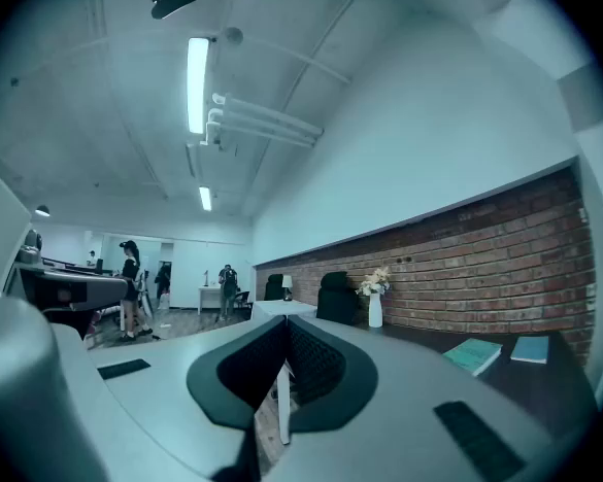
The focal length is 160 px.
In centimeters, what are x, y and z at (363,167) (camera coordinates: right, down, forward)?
(50.0, -58.7, 114.2)

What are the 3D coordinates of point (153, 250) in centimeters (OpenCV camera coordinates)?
(-499.8, 34.7, 398.4)

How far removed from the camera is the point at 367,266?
4.031 feet

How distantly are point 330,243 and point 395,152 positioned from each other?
924 mm

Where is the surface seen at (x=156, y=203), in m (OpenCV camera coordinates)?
(-4.293, -1.121, 3.472)

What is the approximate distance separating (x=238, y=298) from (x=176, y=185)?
335.6cm

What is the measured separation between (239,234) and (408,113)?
4736 mm

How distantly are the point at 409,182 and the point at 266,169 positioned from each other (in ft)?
8.263

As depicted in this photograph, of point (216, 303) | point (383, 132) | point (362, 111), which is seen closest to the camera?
point (383, 132)

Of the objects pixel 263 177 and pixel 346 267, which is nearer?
pixel 346 267

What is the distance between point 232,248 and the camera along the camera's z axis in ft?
14.561

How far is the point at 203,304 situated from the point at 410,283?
465.7 cm

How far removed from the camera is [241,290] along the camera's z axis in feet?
14.050

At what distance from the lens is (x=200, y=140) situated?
1.596m

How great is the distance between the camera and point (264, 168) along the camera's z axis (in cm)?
270.1

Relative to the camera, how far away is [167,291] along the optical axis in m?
3.485

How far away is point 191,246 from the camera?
3843mm

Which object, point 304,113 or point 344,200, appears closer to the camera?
point 344,200

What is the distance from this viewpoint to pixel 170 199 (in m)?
3.640

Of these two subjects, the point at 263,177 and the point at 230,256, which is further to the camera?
the point at 230,256

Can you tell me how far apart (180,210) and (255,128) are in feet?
12.501

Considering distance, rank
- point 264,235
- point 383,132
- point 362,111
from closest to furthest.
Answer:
1. point 383,132
2. point 362,111
3. point 264,235

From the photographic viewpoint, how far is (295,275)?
7.597ft
